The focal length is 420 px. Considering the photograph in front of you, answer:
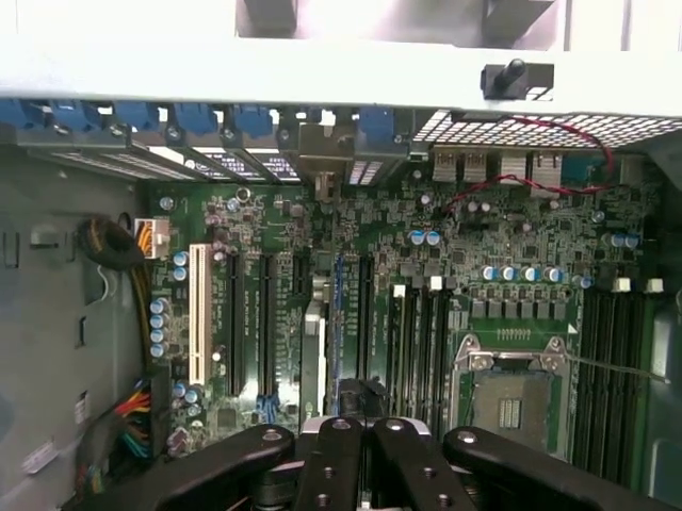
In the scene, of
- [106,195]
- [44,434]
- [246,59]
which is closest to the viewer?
[246,59]

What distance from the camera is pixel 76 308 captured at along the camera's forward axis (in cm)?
20.3

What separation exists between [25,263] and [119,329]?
8.4 cm

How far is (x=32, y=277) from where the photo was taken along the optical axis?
0.568 feet

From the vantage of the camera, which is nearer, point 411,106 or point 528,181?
point 411,106

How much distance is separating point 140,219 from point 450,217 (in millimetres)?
185

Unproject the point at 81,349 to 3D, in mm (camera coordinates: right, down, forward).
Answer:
(-130, 45, 208)

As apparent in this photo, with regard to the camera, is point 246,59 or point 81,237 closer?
point 246,59

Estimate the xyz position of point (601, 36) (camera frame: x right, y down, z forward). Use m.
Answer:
(0.174, -0.149, 0.276)

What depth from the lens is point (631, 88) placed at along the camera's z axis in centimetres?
11.1

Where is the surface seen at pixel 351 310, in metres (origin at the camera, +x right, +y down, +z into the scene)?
(0.007, 0.031, 0.265)

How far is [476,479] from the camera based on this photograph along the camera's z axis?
0.094m

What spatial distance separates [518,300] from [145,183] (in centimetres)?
24.5

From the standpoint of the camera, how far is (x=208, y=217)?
0.256 m

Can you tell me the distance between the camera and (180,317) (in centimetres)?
26.4

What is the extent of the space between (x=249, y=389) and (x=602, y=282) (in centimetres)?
23.2

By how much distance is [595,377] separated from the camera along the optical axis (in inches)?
10.59

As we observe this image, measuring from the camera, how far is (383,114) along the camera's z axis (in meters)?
0.137

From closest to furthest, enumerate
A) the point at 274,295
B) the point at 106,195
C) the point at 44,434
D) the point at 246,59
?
the point at 246,59, the point at 44,434, the point at 106,195, the point at 274,295

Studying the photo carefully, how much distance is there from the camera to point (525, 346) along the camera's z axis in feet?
0.876

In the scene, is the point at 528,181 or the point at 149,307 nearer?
the point at 528,181

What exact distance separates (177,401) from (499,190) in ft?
0.788

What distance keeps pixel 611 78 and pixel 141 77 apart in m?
0.124
